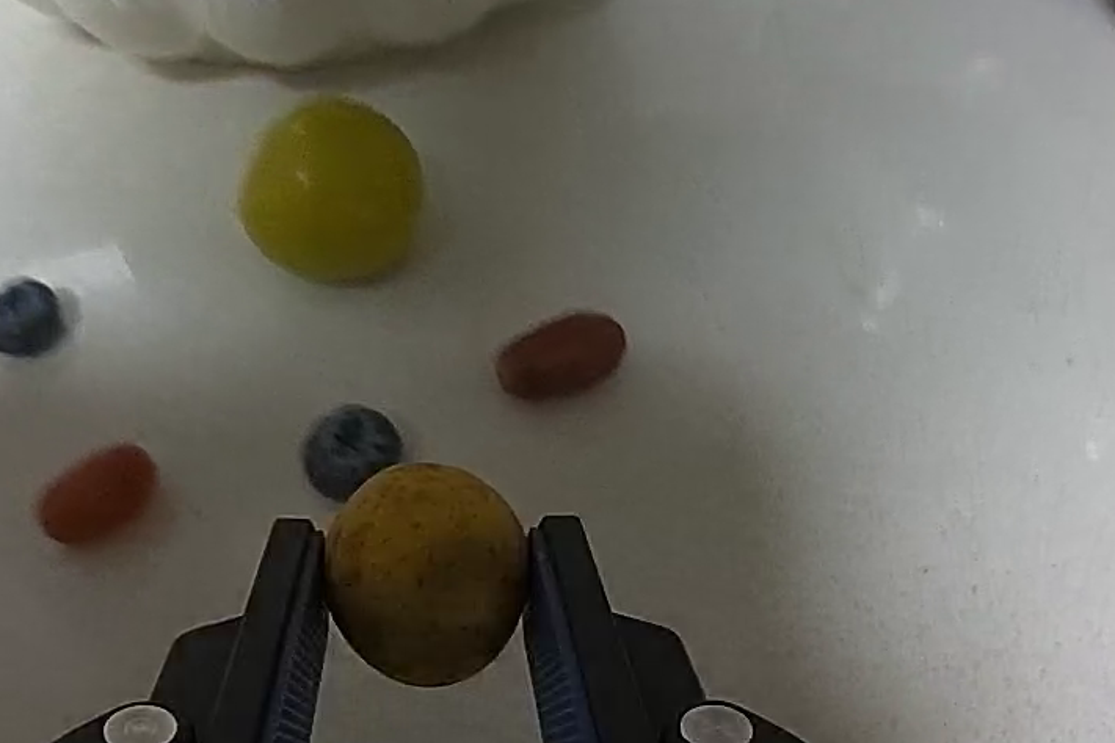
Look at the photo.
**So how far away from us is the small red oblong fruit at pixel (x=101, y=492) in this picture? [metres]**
approximately 0.206 metres

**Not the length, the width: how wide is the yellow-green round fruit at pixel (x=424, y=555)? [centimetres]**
approximately 2.3 centimetres

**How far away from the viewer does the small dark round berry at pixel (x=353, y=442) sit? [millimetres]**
approximately 213 millimetres

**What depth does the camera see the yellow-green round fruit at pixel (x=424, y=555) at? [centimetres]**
approximately 10.7 centimetres

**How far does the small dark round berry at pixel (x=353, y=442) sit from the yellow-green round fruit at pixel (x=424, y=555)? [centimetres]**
approximately 10.7 centimetres

